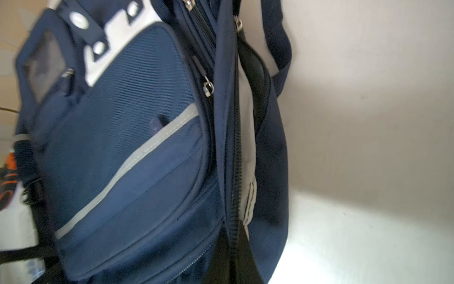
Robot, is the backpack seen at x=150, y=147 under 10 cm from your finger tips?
Yes.
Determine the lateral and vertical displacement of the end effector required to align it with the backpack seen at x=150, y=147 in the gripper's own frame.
Left by 5.8 cm and up by 3.2 cm.
